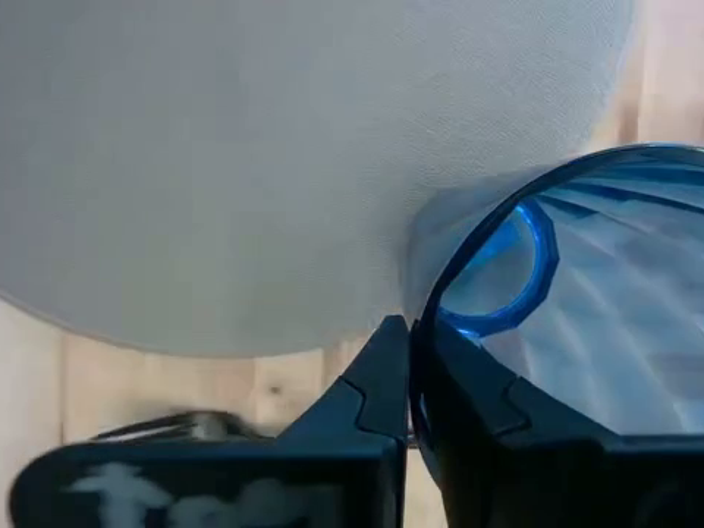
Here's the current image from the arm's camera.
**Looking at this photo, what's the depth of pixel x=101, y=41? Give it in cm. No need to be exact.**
21 cm.

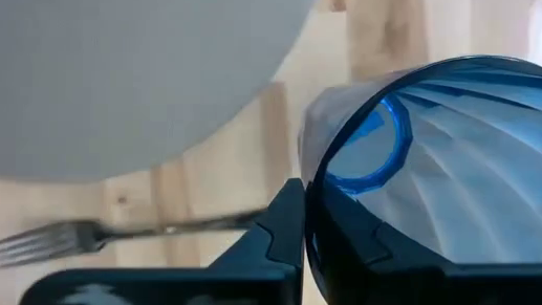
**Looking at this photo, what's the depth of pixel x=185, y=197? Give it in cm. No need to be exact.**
24 cm.

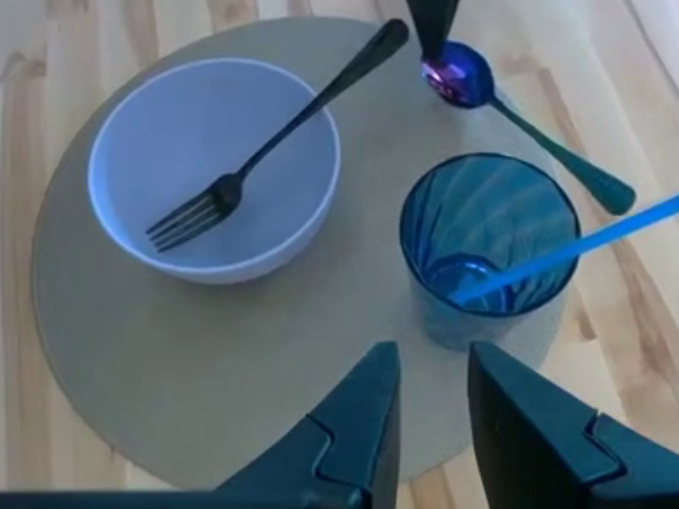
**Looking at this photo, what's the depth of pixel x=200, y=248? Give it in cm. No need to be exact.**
40 cm.

